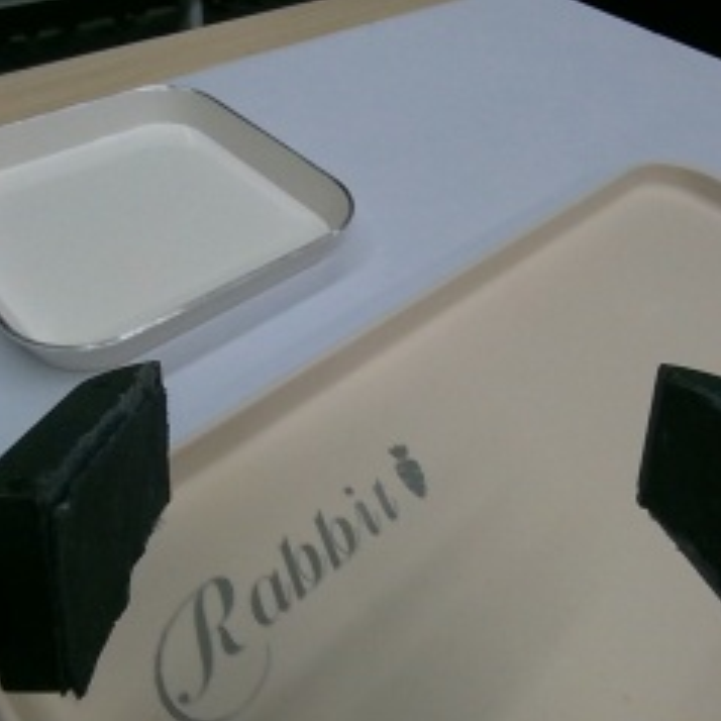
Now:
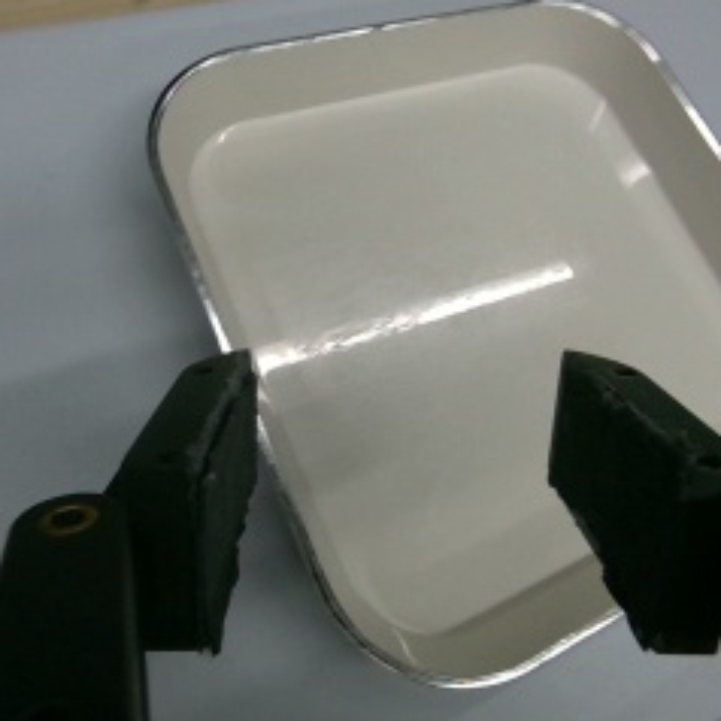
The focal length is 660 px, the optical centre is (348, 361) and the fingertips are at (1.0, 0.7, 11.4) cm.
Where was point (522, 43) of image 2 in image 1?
[133, 115]
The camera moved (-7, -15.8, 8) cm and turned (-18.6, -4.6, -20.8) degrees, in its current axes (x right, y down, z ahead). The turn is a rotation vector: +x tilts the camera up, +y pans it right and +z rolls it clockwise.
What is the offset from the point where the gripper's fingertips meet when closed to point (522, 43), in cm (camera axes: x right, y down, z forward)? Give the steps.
Match in image 1: (133, 115)
Lens distortion: small
Without the rotation = (133, 115) rotated by (18.6, 4.6, 20.8) degrees = (313, -231)
Disparity in y = -231 - 43 = -274 px
Pixels from centre = -231 - 361 = -592 px
Depth = (focal length × move down - pixels from centre × move ahead) / disparity = (660 × (-15.8) - (-592) × 8) / (-274) = (-10428 - (-4736)) / (-274) = -5692 / (-274) = 20.8 cm
Right of the camera = (x - centre x) × depth / focal length = (522 - 348) × 20.8 / 660 = 5.5 cm
Down from the camera = (y - centre y) × depth / focal length = (43 - 361) × 20.8 / 660 = -10.0 cm
From the fingertips = (right, down, depth) - fingertips = (5.5, -10.0, 20.8) - (1.0, 0.7, 11.4) = (4.5, -10.7, 9.4) cm
Between the fingers? no
